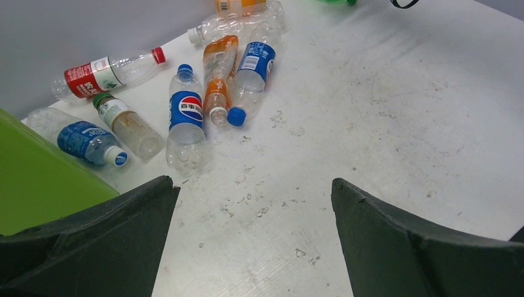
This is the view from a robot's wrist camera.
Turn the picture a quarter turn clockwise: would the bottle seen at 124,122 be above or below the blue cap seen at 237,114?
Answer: Above
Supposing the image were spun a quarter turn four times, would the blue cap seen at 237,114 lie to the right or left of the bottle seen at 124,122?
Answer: Right
